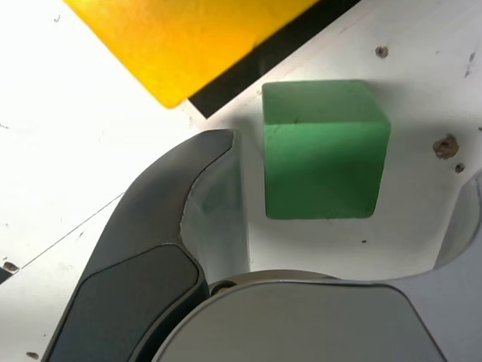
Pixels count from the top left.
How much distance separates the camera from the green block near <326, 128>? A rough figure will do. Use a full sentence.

Seen from the camera, the green block near <326, 128> lies at a depth of 0.11 m.

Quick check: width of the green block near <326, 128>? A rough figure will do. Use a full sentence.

To grasp the green block near <326, 128>, the gripper must open about 0.04 m.

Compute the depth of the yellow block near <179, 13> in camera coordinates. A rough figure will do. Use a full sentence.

The camera sees the yellow block near <179, 13> at a depth of 0.06 m.

